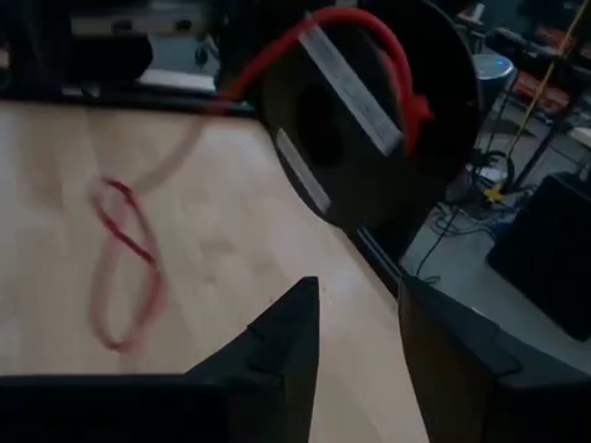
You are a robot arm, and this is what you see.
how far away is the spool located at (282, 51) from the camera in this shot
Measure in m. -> The spool located at (282, 51) sits about 0.142 m away.
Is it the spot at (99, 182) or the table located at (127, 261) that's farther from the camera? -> The spot at (99, 182) is farther.
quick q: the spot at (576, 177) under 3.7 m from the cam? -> yes
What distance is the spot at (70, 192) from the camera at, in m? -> Maybe 0.486 m.
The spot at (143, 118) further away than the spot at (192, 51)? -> no
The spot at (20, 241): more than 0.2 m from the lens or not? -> yes
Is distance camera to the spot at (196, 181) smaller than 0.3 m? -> no
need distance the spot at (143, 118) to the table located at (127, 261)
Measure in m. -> The distance is about 0.326 m.
